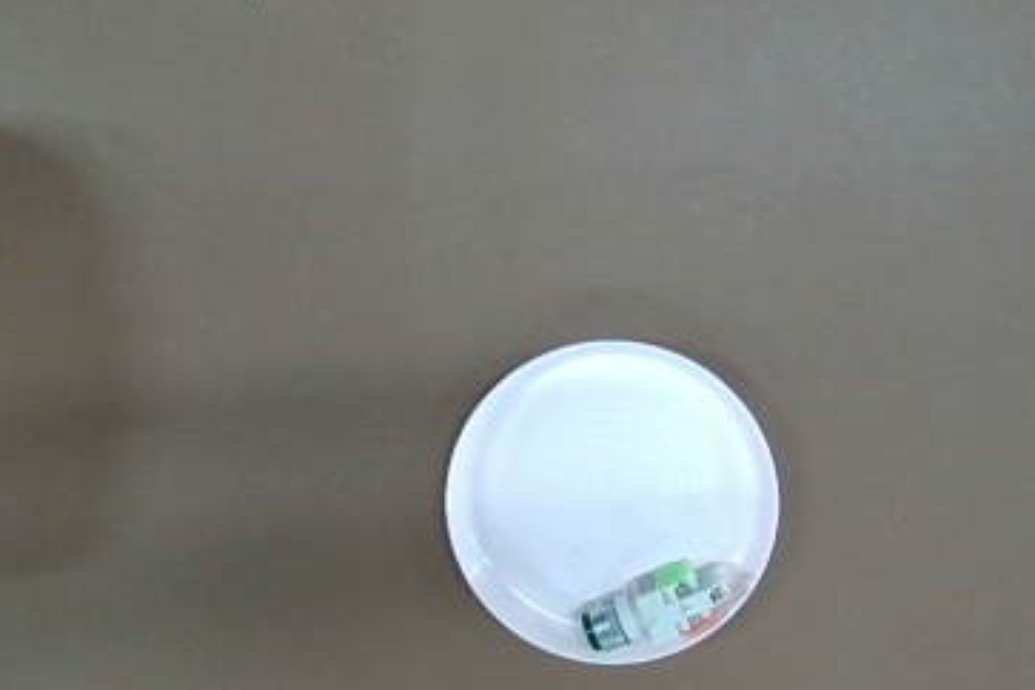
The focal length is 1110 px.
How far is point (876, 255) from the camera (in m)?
0.60
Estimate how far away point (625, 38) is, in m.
0.59
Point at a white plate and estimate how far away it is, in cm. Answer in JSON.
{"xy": [614, 463], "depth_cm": 62.2}
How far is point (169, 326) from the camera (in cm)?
62.0
